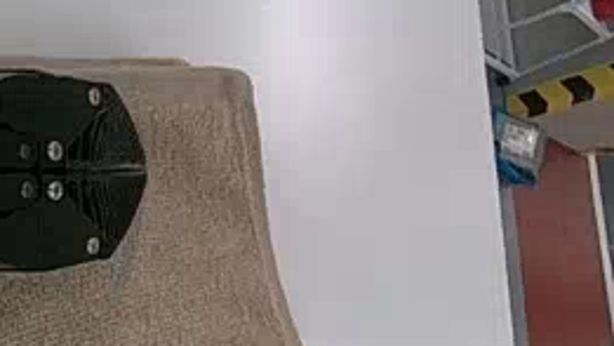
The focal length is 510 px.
### The surface at 575,104 — depth in m?
2.02

### Please verify whether the lens is less than 4.2 m from the surface at 514,43.
Yes

### Distance of the surface at 532,276 relative to the surface at 575,104 in m?
0.73

### distance the surface at 154,260 and the surface at 610,293
(in m)
2.88

### The surface at 154,260 and the surface at 577,128: how much farther off is the second one in m?
2.04

### The surface at 610,293 and the surface at 514,130: which one is nearer to the camera?
surface at 514,130

